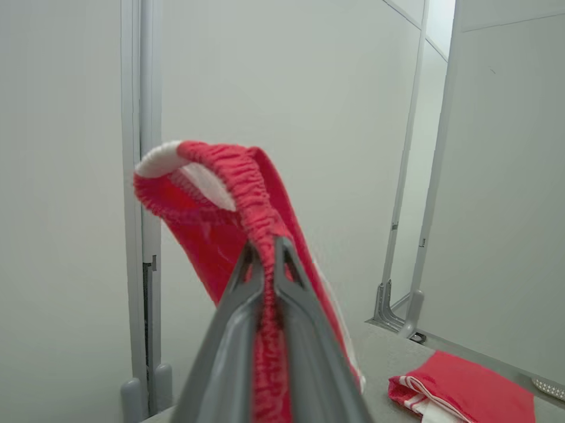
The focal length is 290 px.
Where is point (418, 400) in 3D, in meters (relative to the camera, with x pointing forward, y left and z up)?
(0.406, -0.199, -0.277)

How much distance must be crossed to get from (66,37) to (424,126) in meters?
1.264

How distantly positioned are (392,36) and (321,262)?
0.844 m

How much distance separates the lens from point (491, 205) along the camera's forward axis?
894mm

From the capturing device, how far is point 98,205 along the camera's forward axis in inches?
19.40

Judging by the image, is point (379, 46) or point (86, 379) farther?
point (379, 46)

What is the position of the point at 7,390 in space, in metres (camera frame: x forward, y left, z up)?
(0.426, 0.456, -0.298)

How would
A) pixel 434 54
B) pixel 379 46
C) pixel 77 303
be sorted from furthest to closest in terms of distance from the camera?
pixel 434 54 → pixel 379 46 → pixel 77 303

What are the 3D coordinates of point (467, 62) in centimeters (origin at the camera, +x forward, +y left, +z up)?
(89.9, -56.8, 46.1)

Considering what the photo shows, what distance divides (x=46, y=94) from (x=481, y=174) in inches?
43.00

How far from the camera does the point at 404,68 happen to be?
45.15 inches

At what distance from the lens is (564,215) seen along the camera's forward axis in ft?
2.536

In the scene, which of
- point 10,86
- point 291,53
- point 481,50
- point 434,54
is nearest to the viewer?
point 10,86

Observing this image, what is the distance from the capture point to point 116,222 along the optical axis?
20.41 inches

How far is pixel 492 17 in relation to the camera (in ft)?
2.794

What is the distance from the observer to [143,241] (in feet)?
1.851

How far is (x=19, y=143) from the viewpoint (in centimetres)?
40.1

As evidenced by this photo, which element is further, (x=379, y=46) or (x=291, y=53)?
(x=379, y=46)

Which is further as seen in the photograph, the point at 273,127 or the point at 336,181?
the point at 336,181

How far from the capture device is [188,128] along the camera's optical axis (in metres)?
0.591

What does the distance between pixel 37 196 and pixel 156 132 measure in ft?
0.731

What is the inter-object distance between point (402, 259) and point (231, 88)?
1090 mm

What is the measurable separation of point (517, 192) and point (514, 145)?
13.7 centimetres
